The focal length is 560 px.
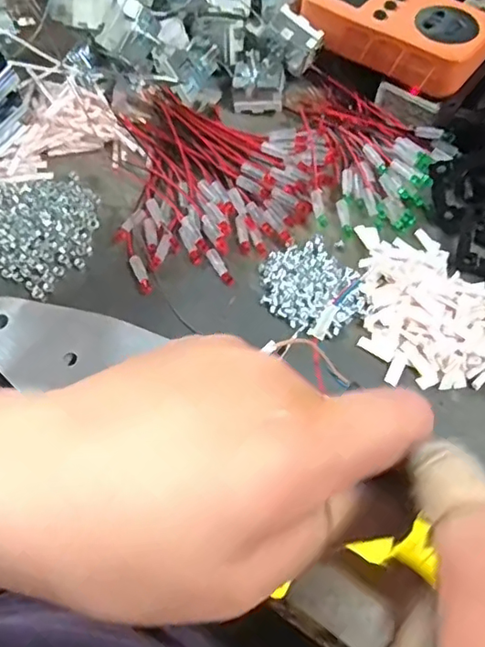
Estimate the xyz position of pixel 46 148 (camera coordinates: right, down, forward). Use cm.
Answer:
(-13.7, -12.2, 39.2)

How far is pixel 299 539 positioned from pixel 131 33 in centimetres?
34.9

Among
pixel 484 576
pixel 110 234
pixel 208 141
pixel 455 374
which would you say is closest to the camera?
pixel 484 576

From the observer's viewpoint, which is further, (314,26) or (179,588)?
(314,26)

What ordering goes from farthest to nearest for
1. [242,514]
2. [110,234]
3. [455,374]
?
[110,234] > [455,374] > [242,514]

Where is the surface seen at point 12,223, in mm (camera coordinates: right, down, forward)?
(-147, -64, 357)

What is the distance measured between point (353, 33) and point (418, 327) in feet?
0.73

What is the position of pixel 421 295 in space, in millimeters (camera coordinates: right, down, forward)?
(108, -17, 336)

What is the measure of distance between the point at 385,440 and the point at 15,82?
346 millimetres

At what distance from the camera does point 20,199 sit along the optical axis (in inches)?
14.45

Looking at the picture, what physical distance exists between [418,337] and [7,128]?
0.31m

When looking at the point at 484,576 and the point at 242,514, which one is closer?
the point at 484,576

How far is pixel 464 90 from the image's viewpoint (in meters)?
0.39

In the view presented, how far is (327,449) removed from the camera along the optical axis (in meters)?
0.14

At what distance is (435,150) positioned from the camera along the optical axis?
1.304 feet

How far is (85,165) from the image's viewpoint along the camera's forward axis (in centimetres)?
39.3

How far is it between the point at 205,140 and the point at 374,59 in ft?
0.45

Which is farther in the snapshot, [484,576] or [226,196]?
[226,196]

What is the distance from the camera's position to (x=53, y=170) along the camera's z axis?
0.39 m

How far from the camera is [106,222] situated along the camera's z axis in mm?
368

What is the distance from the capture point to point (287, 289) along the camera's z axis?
0.35 metres

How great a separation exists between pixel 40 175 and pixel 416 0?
29.6 cm

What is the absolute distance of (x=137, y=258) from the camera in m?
0.35
